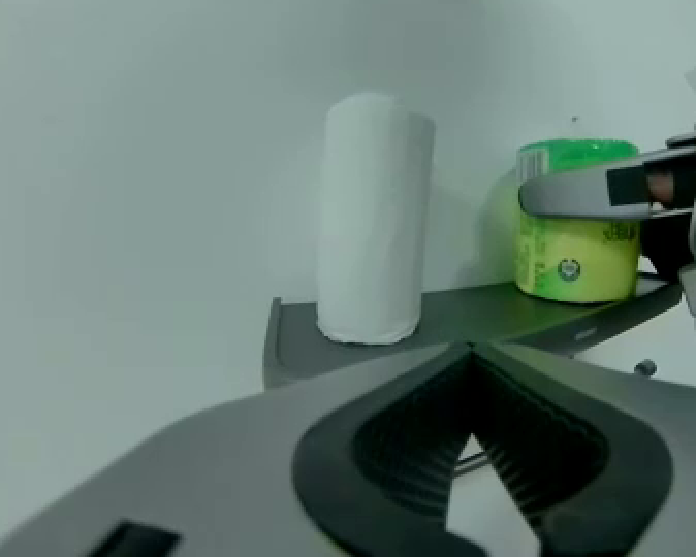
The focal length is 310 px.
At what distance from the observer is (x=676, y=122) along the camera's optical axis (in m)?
0.226

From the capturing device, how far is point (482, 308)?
0.558 feet

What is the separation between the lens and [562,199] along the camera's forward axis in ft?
0.452

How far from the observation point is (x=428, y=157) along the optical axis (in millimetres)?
131

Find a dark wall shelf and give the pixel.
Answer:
[490,310]

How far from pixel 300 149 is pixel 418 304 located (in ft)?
0.366

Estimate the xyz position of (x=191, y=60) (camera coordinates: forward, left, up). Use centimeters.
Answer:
(15.8, 10.1, 11.6)

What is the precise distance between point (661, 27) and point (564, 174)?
1.446 feet

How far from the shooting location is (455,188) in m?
0.199

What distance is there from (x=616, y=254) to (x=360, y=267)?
5.76 inches

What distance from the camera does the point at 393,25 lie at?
6.59 inches

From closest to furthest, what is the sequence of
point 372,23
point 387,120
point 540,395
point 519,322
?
1. point 540,395
2. point 387,120
3. point 519,322
4. point 372,23

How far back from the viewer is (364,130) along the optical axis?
0.120 m

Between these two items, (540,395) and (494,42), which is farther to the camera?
(494,42)

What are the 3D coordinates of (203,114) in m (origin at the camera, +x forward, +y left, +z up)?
(0.167, 0.088, 0.086)

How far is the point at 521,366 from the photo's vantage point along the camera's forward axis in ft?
0.282

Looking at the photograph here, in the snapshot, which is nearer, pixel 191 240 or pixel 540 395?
pixel 540 395

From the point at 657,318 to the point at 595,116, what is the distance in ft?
0.927

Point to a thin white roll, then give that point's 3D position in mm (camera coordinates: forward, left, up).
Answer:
(376, 221), at (127, -11, 23)
